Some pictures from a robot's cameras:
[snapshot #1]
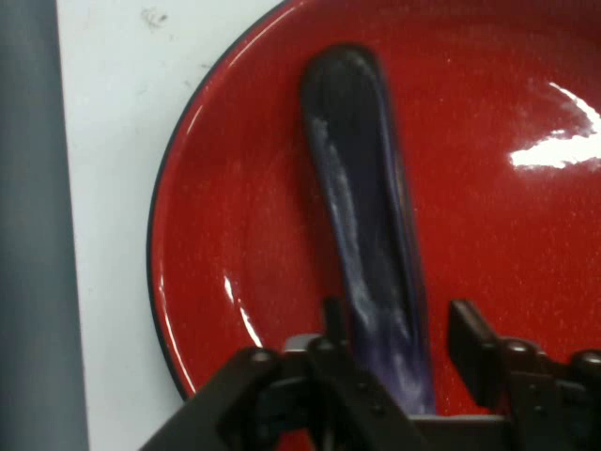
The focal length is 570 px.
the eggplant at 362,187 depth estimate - 24 cm
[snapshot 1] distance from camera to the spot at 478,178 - 24 cm
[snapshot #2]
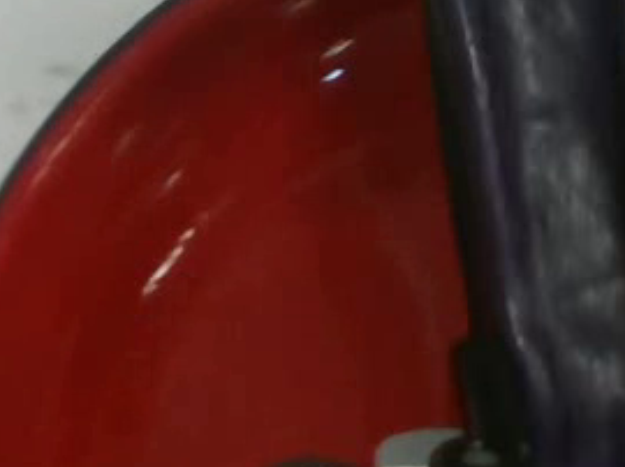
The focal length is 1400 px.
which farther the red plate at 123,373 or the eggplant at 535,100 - the red plate
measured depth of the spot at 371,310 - 28 cm
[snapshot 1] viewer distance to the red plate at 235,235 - 26 cm
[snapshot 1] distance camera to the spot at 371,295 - 23 cm
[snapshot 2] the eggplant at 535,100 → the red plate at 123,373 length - 13 cm
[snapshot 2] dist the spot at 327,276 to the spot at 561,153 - 10 cm
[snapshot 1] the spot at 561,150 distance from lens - 24 cm
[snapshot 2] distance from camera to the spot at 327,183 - 29 cm
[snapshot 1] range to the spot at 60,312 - 27 cm
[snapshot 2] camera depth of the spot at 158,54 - 28 cm
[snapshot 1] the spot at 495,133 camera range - 25 cm
